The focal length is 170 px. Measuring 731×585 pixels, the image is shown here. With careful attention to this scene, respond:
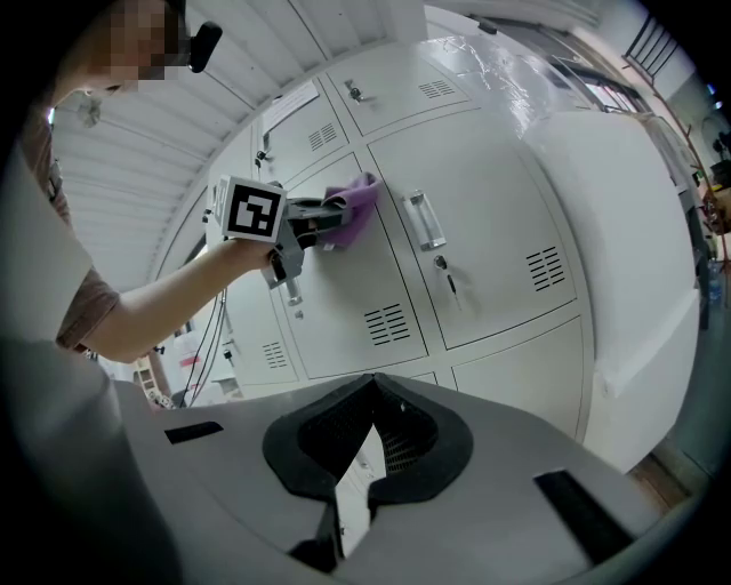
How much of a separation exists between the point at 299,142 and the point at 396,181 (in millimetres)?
296

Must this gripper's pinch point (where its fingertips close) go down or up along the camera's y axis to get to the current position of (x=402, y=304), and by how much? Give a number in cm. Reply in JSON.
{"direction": "up", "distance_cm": 2.9}

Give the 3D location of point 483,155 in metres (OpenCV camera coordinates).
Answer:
(0.201, -0.239, 0.228)

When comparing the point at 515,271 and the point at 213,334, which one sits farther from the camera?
the point at 213,334

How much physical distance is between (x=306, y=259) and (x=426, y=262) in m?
0.228

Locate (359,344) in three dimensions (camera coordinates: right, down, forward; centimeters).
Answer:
(-2.0, 9.9, 30.4)

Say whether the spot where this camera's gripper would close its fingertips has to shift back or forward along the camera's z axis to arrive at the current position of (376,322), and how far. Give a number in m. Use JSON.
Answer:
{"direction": "forward", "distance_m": 0.187}

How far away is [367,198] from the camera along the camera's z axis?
0.846 ft

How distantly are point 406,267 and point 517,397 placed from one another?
1.005 feet

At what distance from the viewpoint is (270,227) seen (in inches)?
6.99

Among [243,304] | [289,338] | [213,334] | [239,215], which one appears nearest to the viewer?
[239,215]

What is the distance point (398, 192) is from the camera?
0.276 meters

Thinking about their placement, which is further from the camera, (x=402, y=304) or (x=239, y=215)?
(x=402, y=304)

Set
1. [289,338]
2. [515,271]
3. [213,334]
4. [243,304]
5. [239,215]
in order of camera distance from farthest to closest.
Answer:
[213,334], [243,304], [289,338], [515,271], [239,215]

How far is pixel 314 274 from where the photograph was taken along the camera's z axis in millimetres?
328

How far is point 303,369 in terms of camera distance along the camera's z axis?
1.133 ft

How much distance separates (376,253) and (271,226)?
0.553ft

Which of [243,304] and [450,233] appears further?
[243,304]

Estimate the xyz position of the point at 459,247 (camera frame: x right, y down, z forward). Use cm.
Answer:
(14.0, -6.7, 25.0)

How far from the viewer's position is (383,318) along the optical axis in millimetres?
290

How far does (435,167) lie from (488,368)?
354 mm

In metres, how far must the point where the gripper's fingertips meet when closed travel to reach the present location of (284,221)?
0.184

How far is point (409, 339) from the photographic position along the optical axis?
0.910ft

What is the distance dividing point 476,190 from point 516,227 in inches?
3.54

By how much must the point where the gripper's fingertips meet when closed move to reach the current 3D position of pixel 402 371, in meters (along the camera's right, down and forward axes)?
(0.063, 0.089, 0.174)

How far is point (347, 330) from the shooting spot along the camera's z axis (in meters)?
0.310

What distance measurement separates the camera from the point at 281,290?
355 millimetres
